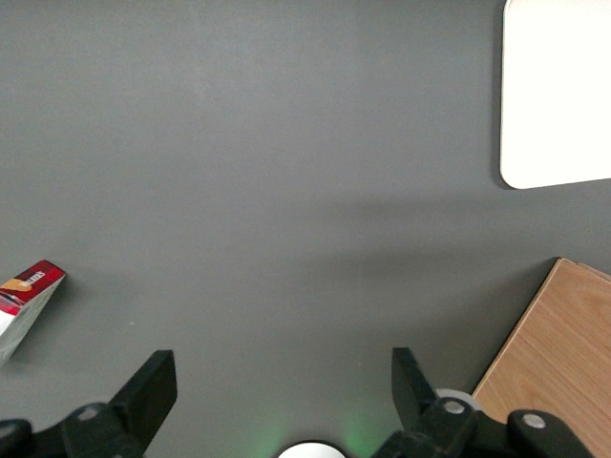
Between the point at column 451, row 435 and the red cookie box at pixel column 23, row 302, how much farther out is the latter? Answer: About 0.409 meters.
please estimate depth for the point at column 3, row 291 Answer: That's 0.498 meters.
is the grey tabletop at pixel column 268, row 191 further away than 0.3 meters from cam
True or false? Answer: True.
